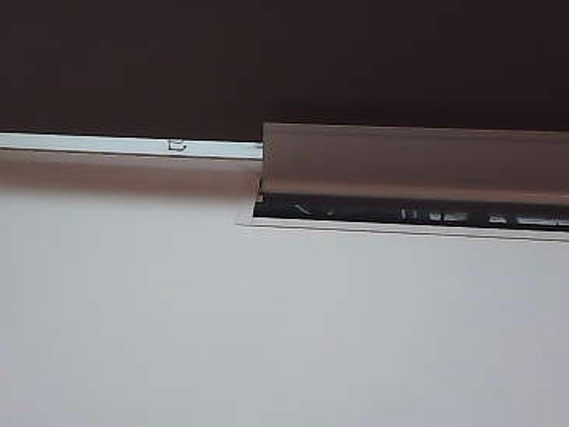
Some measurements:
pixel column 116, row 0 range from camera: 0.595 m.
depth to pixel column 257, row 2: 0.584 m.
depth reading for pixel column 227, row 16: 0.592 m.
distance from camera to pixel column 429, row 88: 0.602 m.
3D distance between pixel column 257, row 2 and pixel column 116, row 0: 0.120 m.
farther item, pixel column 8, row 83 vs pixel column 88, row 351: Pixel column 8, row 83.
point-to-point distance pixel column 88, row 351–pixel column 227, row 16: 0.310 m.
